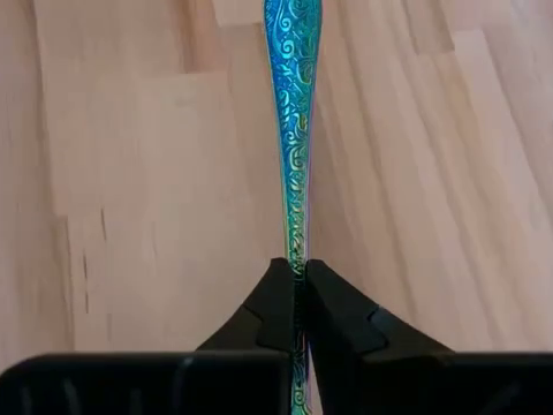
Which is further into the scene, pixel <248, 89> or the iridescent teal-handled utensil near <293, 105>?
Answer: Pixel <248, 89>
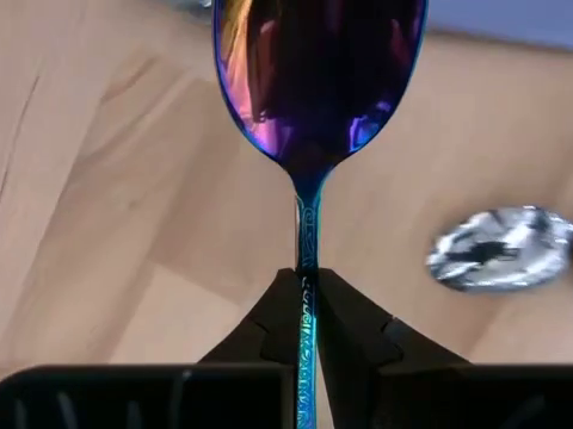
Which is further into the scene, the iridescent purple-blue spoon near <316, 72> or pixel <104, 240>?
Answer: Pixel <104, 240>
